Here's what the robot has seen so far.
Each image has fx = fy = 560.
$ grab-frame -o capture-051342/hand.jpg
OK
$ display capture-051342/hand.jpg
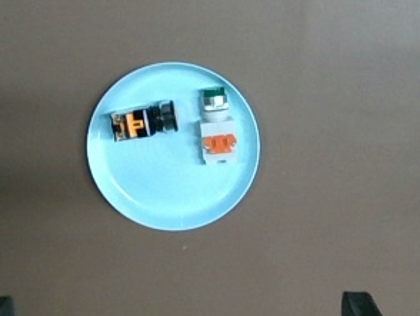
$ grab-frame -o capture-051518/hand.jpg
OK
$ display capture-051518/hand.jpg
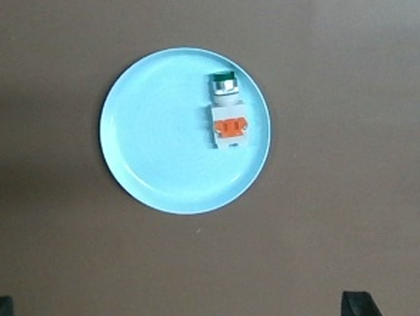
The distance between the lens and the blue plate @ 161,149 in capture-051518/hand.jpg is 619 mm.
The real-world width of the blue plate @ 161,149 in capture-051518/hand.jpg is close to 188 mm.
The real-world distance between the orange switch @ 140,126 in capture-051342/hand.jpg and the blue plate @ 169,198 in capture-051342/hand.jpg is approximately 92 mm.
